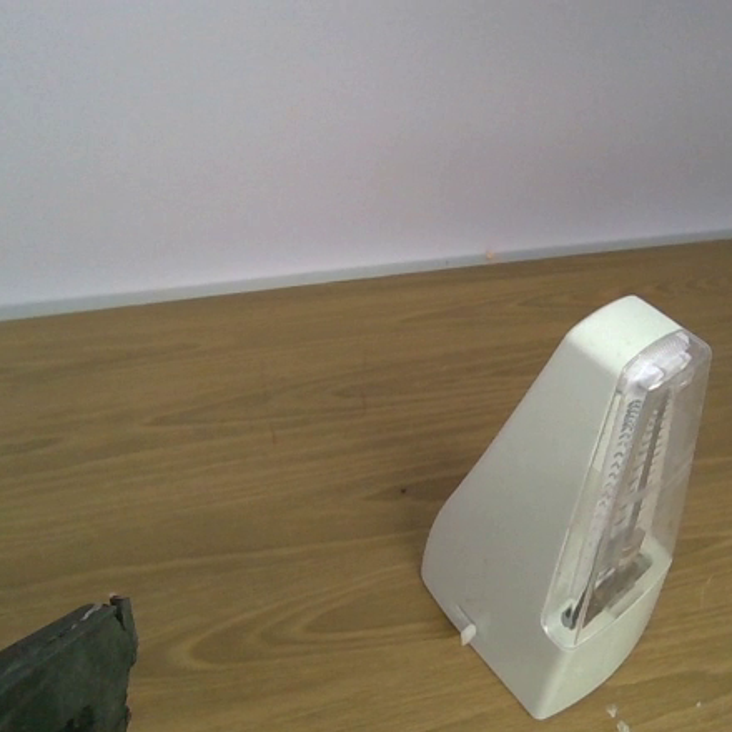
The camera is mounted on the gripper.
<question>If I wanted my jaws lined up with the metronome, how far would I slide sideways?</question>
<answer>Right 5.1 cm.</answer>
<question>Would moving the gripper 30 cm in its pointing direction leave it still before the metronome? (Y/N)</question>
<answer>N.</answer>
